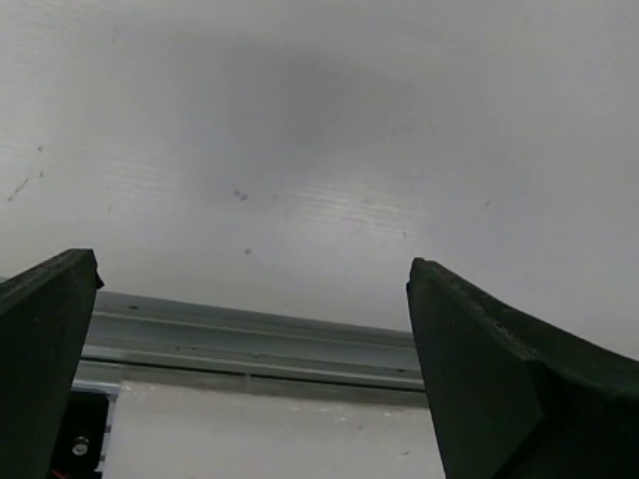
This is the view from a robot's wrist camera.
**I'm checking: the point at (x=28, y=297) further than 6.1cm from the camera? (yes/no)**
yes

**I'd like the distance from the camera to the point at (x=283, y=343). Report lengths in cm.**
around 42.4cm

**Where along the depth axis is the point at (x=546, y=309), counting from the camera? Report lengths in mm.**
around 454mm

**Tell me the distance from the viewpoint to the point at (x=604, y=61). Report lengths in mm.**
around 362mm

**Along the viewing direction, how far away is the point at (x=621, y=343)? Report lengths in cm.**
around 49.0cm

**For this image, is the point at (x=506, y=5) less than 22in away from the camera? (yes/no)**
yes

